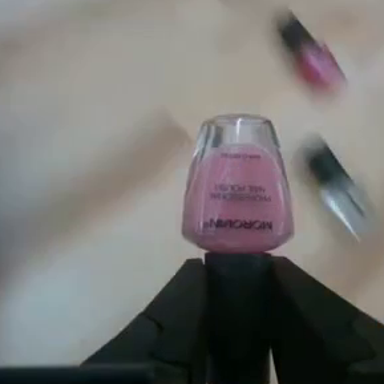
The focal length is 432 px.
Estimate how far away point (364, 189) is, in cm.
28.3
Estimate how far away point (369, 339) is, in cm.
6.5
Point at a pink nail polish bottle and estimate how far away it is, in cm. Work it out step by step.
Location: (235, 195)
Edges: (235, 253), (245, 117)
Apparent span = √((245 - 235)² + (253 - 117)²) = 136 px
Actual span ≈ 3.2 cm
Distance = focal length · actual span / apparent span = 432 · 3.2 / 136 = 10.2 cm
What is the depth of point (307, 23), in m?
0.331
